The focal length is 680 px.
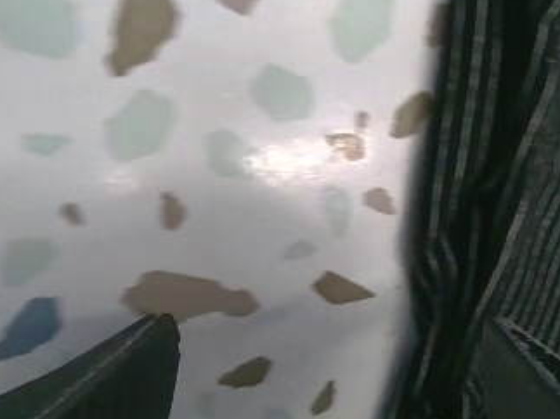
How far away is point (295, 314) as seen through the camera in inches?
6.64

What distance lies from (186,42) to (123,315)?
6.0 cm

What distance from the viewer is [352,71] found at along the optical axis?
15.7cm

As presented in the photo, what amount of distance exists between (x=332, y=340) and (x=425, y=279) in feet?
0.099

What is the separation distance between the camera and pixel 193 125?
14.6 centimetres

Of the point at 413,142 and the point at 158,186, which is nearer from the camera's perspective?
the point at 158,186

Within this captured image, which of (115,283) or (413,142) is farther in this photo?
(413,142)

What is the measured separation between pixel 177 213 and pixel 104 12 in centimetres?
4.3

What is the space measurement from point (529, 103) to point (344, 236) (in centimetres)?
5.9

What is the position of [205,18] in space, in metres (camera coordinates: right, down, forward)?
(-0.015, -0.039, 0.141)

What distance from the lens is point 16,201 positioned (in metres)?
0.136

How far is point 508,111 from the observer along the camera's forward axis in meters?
0.169

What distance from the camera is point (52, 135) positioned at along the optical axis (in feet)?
0.445

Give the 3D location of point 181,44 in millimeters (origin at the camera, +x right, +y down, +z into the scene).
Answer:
(-20, -33, 140)

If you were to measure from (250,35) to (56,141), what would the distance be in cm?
4.5

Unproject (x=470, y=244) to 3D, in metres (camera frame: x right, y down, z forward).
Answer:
(0.051, 0.010, 0.178)

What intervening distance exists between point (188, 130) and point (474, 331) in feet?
0.308

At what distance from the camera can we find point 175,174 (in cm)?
14.7

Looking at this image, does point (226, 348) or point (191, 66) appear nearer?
point (191, 66)

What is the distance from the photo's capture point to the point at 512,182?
174 millimetres

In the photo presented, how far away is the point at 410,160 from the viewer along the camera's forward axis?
17.0 cm
